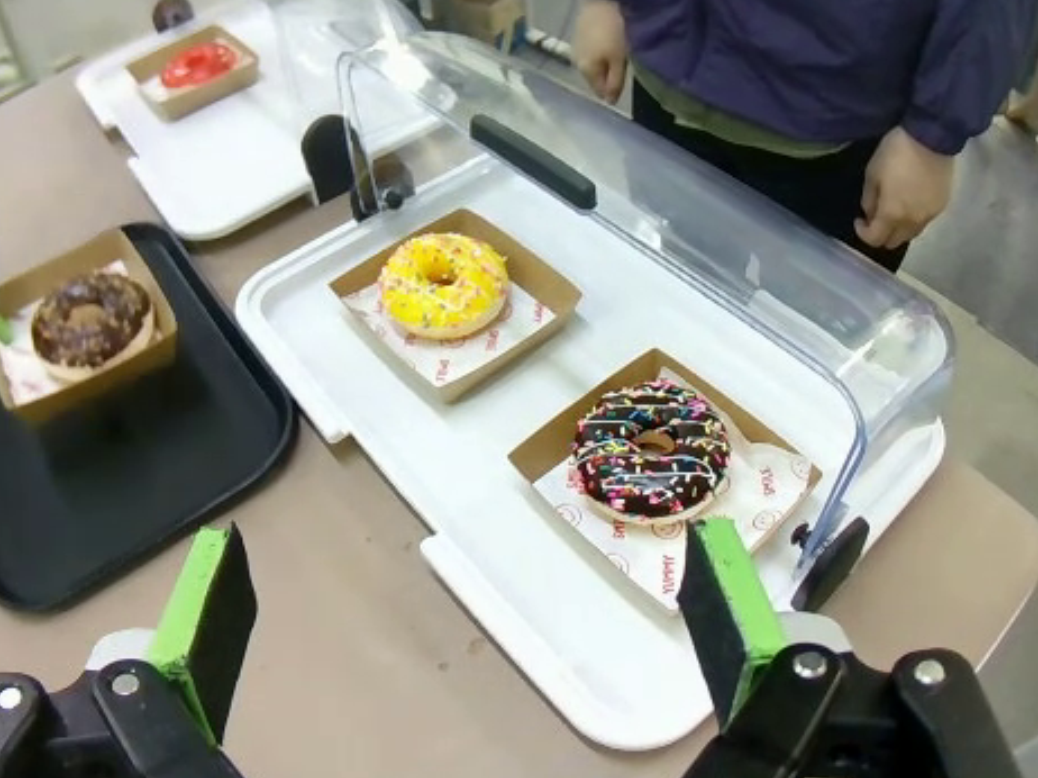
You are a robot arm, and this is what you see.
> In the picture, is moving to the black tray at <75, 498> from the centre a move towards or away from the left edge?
towards
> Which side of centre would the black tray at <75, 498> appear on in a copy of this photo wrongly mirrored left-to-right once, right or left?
right
